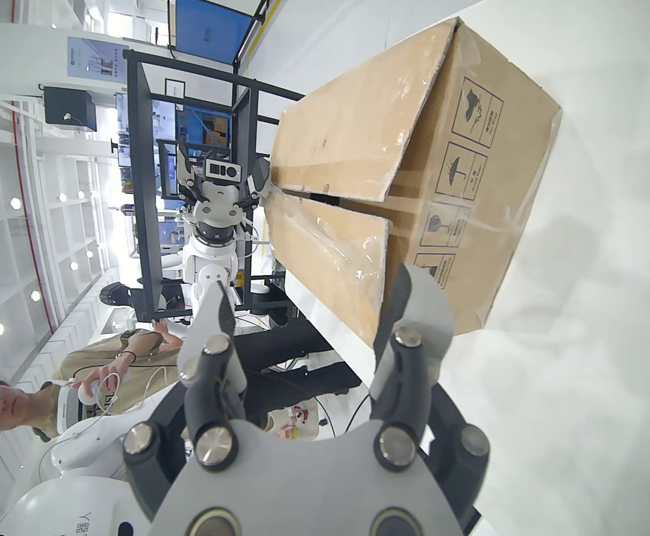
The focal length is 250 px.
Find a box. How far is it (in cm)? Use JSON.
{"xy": [432, 140], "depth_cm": 15.6}
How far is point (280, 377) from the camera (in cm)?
88.7
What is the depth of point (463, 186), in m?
0.181
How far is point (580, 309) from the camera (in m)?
0.203
